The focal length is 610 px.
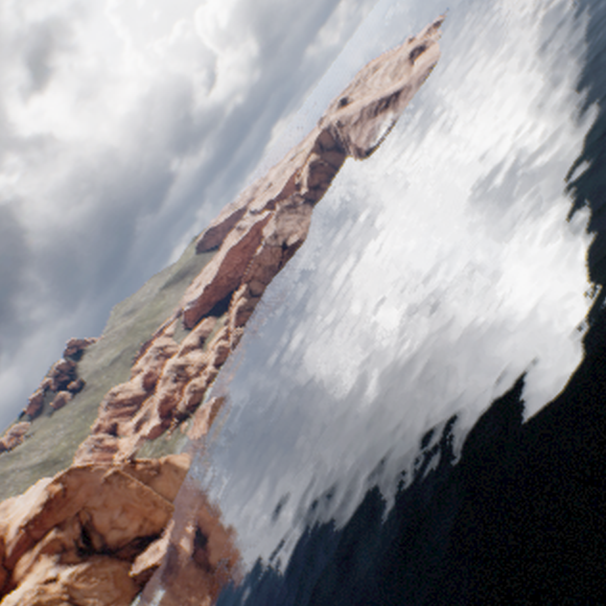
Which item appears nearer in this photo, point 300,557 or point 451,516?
point 451,516

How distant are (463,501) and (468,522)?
2.06 meters

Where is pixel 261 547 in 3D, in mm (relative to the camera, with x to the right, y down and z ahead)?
(-4062, 27541, 69043)

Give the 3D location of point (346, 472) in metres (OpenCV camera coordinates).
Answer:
(4.82, 17.36, 61.64)

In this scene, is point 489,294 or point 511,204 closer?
point 489,294

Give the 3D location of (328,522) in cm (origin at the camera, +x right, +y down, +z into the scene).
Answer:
(291, 2131, 5863)

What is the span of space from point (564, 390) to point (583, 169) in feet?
83.8

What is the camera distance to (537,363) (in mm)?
44287

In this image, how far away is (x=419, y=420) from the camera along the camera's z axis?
5478 centimetres

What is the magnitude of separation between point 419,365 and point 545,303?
16809 millimetres

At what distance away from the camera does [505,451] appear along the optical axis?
41.7 meters

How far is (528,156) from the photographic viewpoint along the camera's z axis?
223 feet

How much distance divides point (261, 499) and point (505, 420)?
4243cm

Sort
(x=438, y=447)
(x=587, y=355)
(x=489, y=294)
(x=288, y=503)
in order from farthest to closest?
(x=288, y=503)
(x=489, y=294)
(x=438, y=447)
(x=587, y=355)

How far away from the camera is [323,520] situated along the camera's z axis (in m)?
59.9

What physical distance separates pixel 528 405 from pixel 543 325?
7.54 meters

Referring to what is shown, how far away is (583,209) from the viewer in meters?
51.1

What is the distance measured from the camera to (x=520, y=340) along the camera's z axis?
48051 millimetres

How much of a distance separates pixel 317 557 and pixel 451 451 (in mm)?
18222

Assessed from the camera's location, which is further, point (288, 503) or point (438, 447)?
point (288, 503)

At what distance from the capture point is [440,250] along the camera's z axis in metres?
74.6

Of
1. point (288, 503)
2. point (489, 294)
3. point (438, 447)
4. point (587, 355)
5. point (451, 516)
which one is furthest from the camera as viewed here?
point (288, 503)

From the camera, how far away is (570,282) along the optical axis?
46541 millimetres
